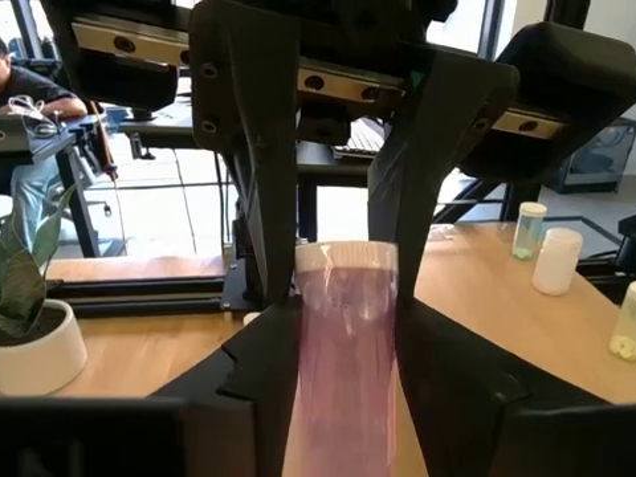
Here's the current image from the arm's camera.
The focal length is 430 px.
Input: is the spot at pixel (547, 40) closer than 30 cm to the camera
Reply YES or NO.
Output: YES.
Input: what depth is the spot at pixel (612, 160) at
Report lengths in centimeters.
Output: 331.3 cm.
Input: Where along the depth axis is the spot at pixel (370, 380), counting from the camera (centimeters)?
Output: 10.0 cm.
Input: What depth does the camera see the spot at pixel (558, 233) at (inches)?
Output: 16.3 in.
